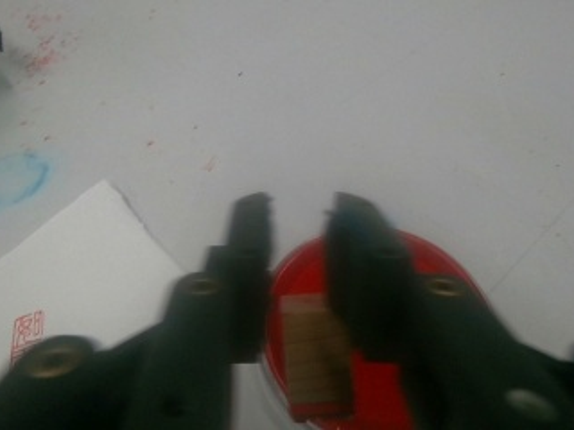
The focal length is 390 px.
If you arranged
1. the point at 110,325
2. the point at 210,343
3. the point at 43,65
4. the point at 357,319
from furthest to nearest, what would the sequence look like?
the point at 43,65, the point at 110,325, the point at 357,319, the point at 210,343

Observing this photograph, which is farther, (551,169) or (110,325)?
(551,169)

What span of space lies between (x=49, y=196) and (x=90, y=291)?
72mm

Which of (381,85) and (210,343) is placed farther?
(381,85)

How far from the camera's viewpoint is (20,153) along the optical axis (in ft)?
0.749

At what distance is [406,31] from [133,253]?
0.222 meters

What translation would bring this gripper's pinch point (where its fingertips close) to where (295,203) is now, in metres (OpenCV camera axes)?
(0.000, -0.012, 0.072)

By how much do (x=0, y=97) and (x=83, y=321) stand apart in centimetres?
20.6

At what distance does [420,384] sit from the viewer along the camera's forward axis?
0.063 metres

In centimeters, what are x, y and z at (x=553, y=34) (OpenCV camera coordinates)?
(16.1, -10.9, 24.2)

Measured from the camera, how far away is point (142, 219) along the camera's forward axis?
0.617ft

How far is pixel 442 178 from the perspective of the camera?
18.5 centimetres

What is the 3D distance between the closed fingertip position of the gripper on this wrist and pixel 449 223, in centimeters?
8.7

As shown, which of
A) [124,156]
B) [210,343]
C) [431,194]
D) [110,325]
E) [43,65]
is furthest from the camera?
[43,65]

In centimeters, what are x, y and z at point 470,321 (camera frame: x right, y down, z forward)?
(2.9, 1.7, 6.2)

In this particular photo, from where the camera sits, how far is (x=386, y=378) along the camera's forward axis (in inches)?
4.48

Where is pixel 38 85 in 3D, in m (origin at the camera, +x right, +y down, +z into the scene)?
(-0.179, -0.094, 0.271)

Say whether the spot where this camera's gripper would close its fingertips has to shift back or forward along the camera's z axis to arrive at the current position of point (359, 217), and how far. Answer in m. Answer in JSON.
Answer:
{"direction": "back", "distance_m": 0.024}

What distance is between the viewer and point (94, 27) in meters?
0.314

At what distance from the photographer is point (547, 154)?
18.7cm

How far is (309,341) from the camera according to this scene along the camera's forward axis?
3.51 inches

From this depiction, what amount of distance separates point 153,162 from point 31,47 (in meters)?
0.196

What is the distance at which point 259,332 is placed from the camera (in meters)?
0.078

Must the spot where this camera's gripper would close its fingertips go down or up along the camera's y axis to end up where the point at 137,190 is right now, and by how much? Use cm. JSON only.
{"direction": "up", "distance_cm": 1.9}

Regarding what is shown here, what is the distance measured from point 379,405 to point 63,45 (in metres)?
0.336

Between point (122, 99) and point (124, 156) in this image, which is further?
point (122, 99)

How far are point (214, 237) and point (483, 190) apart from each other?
123mm
